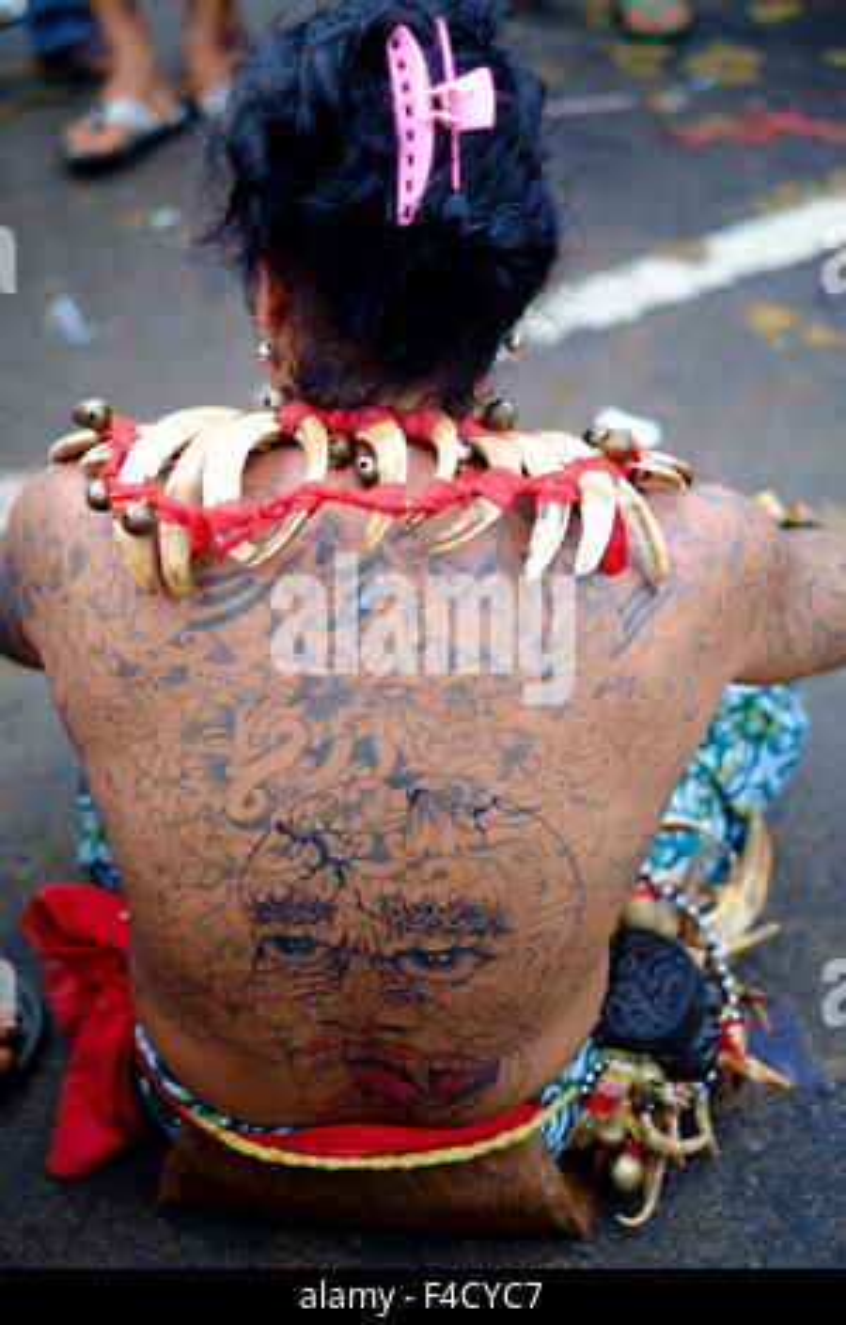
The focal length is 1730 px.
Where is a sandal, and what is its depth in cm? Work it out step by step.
Location: (133, 122)
Opposite edges: (66, 159), (184, 105)
Size in pixels = sqrt((184 - 66)**2 + (159 - 105)**2) = 130 px
Actual size ~ 14.7 cm
Distance = focal length * actual size / size in pixels = 1730 * 14.7 / 130 = 195.6 cm
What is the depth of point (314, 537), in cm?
80.9
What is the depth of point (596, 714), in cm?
81.9
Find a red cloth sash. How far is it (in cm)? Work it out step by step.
Location: (108, 1047)
Opposite edges: (23, 923), (469, 1143)
Size in pixels = sqrt((469 - 23)**2 + (1143 - 923)**2) = 497 px
Actual size ~ 29.7 cm
Distance = focal length * actual size / size in pixels = 1730 * 29.7 / 497 = 103.4 cm
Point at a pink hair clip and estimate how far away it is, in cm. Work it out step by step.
Location: (432, 111)
Opposite edges: (410, 224), (441, 21)
Size in pixels = sqrt((441 - 410)**2 + (224 - 21)**2) = 205 px
Actual size ~ 9.2 cm
Distance = focal length * actual size / size in pixels = 1730 * 9.2 / 205 = 77.6 cm
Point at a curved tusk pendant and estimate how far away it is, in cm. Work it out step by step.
Location: (150, 469)
Opposite edges: (133, 579), (179, 410)
Size in pixels = sqrt((179 - 133)**2 + (579 - 410)**2) = 175 px
Actual size ~ 8.3 cm
Distance = focal length * actual size / size in pixels = 1730 * 8.3 / 175 = 82.1 cm
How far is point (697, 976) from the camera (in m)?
0.993
